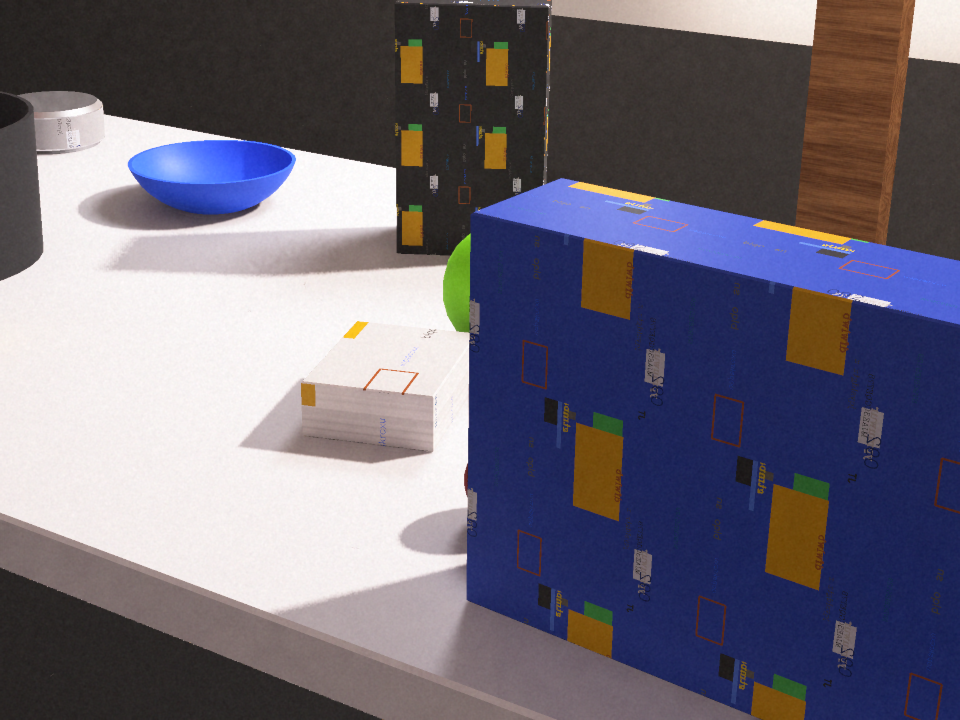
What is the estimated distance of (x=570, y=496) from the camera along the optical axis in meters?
0.571

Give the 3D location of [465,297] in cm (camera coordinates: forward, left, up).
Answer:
(82.5, 0.8, 3.4)

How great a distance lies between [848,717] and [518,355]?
173mm

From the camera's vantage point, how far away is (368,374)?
760 millimetres

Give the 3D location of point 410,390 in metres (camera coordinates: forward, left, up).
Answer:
(0.742, 0.034, -0.015)

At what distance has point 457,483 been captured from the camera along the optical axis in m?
0.718

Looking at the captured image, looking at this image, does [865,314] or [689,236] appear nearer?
[865,314]

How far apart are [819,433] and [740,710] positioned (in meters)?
0.118

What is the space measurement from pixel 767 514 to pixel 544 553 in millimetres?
102

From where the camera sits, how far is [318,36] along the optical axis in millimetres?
5275

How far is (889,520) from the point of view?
0.493m

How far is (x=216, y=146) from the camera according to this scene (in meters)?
1.167

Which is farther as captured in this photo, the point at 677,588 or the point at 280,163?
the point at 280,163

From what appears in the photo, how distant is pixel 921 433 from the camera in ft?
1.564

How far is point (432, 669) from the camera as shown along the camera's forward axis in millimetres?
577

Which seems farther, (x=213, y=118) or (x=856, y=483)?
(x=213, y=118)

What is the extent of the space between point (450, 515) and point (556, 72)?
165.94 inches

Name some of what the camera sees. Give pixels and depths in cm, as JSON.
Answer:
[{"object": "box", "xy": [467, 113], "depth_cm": 98.5}, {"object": "can", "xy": [66, 121], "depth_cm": 123.8}]
